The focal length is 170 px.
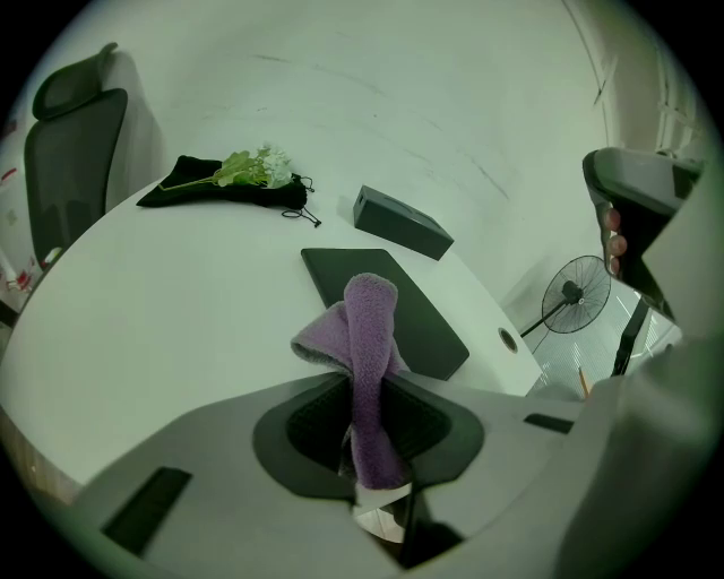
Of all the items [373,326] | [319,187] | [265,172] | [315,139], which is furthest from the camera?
[319,187]

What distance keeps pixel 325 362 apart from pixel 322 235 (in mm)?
234

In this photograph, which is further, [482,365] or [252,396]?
[482,365]

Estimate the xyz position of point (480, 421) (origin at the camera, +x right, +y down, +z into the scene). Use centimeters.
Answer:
(4.4, 4.9, 4.7)

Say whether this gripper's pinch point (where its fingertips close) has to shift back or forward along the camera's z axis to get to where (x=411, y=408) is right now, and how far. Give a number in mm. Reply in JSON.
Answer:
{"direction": "back", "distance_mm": 36}

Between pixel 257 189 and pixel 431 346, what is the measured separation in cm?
37.2

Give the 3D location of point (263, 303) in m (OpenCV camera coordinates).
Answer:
(-0.099, 0.014, 0.153)

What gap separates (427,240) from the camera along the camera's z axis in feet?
1.274

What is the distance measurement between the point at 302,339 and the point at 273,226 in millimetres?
219

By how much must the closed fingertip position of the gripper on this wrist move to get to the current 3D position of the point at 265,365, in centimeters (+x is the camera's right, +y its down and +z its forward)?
(-8.5, 0.7, 0.7)

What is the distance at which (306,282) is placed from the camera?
0.196 m

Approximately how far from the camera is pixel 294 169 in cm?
38.5

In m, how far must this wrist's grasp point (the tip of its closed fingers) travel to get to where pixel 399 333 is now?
0.079

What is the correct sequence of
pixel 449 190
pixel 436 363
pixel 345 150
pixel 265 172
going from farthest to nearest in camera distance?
pixel 449 190
pixel 345 150
pixel 265 172
pixel 436 363

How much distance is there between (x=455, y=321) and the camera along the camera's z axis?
269 mm

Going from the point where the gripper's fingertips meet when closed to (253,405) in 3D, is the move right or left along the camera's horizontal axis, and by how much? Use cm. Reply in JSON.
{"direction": "left", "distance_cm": 5.5}

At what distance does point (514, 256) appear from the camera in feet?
3.071

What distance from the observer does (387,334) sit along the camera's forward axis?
0.104 m

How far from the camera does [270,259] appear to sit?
0.198 m

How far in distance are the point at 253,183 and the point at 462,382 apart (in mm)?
468

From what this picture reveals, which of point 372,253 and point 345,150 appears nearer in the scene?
point 372,253

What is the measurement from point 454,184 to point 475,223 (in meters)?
0.250

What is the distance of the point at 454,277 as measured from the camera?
1.321ft

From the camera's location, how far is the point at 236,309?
137 mm

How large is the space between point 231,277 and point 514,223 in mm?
1163

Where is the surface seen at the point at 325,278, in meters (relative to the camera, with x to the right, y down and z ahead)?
(-0.044, -0.013, 0.192)
